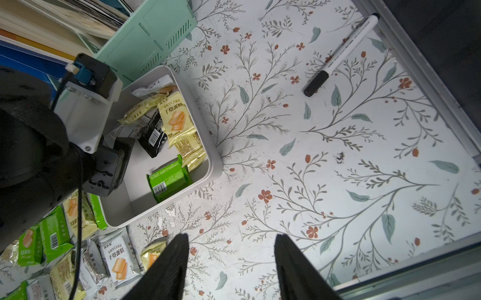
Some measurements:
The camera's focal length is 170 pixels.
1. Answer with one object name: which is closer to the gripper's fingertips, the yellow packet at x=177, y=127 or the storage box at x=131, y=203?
The yellow packet
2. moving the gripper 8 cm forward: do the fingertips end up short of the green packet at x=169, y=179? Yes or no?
Yes
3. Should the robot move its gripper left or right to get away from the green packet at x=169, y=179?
Right
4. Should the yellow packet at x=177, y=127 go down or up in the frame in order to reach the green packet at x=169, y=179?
Down
